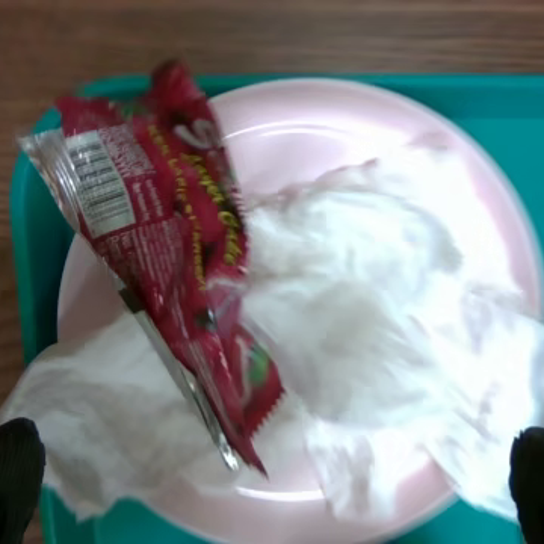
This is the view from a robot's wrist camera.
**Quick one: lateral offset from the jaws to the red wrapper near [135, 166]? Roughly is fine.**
Left: 4 cm.

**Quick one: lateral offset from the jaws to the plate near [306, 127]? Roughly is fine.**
Right: 1 cm.

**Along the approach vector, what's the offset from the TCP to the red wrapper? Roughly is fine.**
8 cm.

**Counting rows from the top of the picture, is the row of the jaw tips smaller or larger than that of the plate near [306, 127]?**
Larger.

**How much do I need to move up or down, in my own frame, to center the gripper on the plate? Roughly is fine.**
Up: 4 cm.

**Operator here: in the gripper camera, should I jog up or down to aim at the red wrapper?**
Up.

